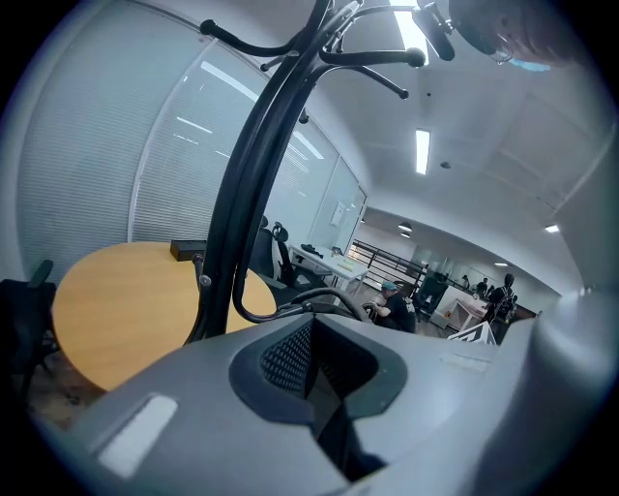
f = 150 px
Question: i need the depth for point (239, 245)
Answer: 0.4 feet

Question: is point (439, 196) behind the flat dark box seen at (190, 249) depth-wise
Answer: yes

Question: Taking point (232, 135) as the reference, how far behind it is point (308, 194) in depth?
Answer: 3.2 feet

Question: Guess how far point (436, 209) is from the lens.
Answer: 9.0 feet

